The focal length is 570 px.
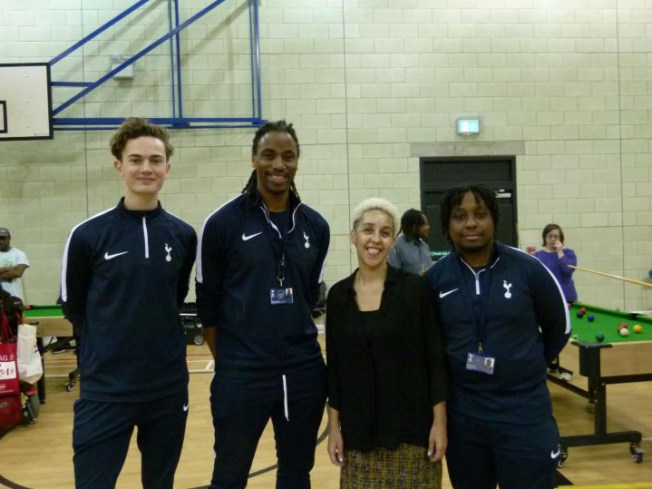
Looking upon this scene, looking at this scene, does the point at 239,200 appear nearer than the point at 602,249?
Yes

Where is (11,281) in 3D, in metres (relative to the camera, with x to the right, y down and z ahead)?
(-3.61, 0.43, 6.60)

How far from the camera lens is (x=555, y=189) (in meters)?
8.20

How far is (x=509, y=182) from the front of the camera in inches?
322

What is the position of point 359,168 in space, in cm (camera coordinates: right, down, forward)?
(47, -107, 805)

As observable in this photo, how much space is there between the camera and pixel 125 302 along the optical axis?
1.86 m

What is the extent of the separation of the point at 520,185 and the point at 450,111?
1.45 meters

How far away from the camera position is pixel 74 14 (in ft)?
25.5

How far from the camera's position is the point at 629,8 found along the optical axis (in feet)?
27.0

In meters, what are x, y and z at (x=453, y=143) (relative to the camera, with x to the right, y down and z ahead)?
(1.81, -1.42, 8.12)

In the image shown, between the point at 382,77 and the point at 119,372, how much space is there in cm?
690

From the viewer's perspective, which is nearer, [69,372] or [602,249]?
[69,372]

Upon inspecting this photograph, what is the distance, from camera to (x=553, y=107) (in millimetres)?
8182

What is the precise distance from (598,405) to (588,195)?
5302 millimetres

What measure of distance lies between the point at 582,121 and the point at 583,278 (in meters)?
2.25

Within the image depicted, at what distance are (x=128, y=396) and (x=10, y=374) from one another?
9.65 feet

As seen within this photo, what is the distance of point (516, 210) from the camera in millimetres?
8155

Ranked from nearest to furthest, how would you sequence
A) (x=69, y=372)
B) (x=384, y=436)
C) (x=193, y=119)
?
(x=384, y=436)
(x=69, y=372)
(x=193, y=119)

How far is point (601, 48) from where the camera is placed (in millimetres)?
8191

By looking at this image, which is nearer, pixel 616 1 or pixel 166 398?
pixel 166 398

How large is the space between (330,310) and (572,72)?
7660 mm

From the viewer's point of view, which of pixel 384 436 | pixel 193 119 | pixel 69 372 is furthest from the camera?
pixel 193 119

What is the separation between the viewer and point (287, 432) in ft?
6.46
